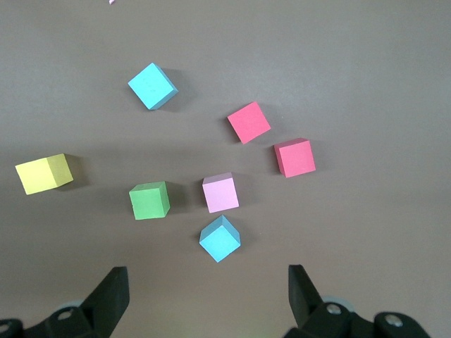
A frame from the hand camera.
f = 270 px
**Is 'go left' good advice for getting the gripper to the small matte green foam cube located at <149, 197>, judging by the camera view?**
Yes

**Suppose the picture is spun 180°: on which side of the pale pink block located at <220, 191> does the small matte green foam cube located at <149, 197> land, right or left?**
Right

